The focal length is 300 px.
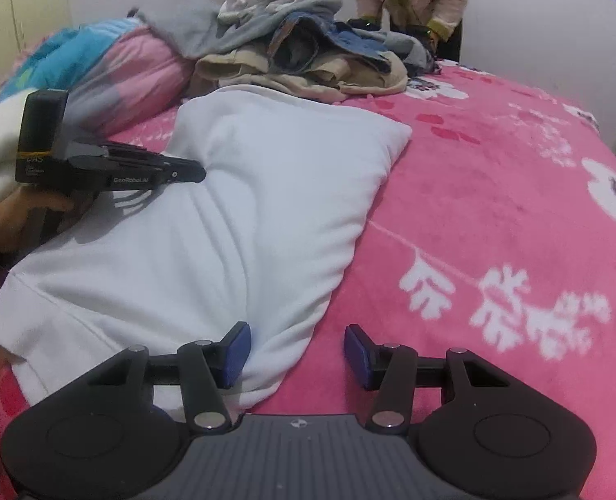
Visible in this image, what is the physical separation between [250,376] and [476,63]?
178.8cm

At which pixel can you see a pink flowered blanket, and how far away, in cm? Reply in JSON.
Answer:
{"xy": [485, 191], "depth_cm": 25.3}

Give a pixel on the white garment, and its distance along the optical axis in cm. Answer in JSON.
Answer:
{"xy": [228, 207], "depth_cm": 21.8}

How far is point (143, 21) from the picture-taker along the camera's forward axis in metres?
0.426

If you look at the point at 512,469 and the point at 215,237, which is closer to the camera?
the point at 512,469

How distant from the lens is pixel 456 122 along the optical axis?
39.9cm

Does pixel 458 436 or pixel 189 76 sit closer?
pixel 458 436

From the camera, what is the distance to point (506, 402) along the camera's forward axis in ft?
0.186

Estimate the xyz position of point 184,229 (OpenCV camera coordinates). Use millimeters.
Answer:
(-89, -15, 210)

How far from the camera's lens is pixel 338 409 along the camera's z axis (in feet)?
0.414

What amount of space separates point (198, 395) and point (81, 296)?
0.168m

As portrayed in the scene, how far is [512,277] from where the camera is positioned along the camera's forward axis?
0.174m

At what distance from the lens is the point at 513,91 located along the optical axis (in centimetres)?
62.9

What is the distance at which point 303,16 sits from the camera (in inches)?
14.88

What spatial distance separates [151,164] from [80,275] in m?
0.108

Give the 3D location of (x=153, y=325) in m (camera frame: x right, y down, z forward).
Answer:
(-0.090, 0.043, 0.160)

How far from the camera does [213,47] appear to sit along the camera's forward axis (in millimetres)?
454

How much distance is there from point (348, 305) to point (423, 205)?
119 mm

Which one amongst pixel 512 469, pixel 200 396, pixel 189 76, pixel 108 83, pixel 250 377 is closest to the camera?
pixel 512 469
